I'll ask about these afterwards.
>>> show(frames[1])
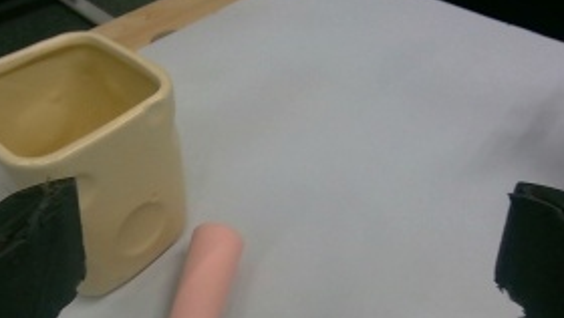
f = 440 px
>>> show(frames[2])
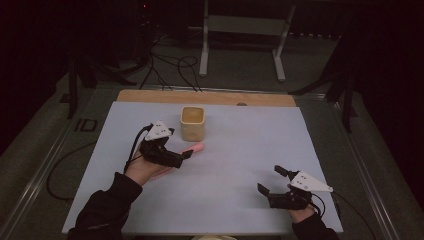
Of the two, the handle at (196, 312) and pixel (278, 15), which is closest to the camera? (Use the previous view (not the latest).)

the handle at (196, 312)

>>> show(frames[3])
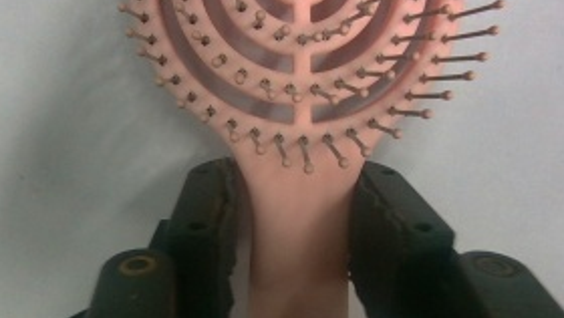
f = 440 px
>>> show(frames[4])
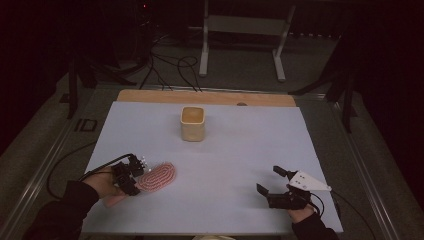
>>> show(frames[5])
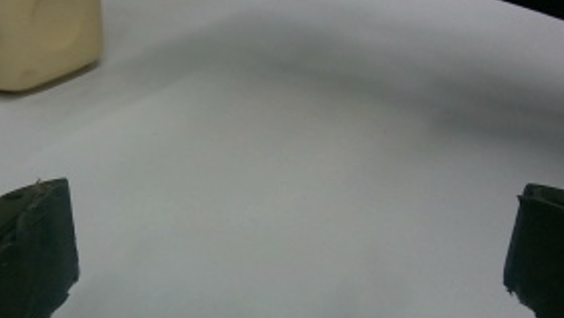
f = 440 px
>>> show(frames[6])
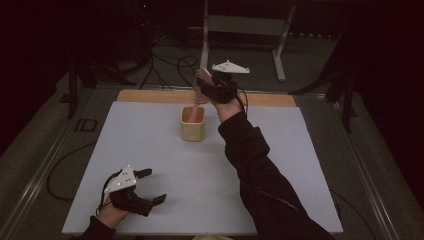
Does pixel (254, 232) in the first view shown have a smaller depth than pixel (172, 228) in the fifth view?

no

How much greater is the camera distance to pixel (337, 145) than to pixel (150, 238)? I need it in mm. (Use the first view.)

about 110 millimetres

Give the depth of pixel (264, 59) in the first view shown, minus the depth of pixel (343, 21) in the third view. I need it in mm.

338 millimetres

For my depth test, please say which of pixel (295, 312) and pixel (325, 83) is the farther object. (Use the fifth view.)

pixel (325, 83)

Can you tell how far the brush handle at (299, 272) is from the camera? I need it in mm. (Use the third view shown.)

about 87 millimetres

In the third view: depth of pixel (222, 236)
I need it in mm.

about 75 millimetres

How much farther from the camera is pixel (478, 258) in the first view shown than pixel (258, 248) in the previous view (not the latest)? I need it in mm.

84 millimetres

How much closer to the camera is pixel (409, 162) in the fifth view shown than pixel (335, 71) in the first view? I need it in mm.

151 millimetres

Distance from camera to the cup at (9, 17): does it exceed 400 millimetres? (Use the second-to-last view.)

no

